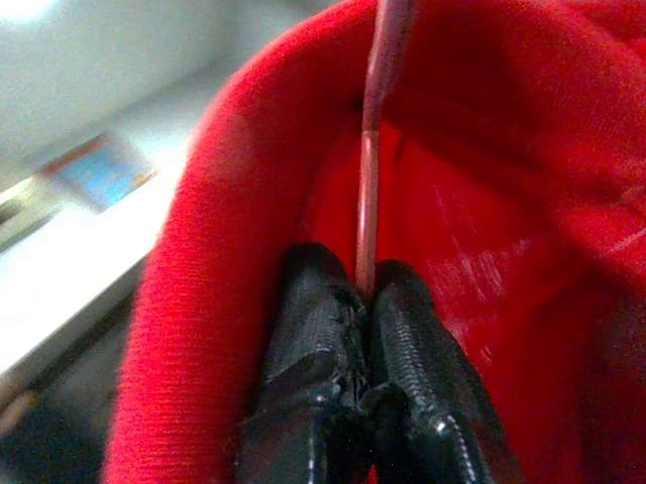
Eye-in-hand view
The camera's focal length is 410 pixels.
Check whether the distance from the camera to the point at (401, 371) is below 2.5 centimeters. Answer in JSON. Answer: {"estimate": false}
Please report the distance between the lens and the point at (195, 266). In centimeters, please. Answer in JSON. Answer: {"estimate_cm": 7.0}
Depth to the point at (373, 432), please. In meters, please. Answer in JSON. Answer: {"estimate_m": 0.058}
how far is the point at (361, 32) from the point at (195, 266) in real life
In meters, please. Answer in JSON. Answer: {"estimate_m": 0.061}
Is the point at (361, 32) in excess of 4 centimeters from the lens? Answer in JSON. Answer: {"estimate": true}
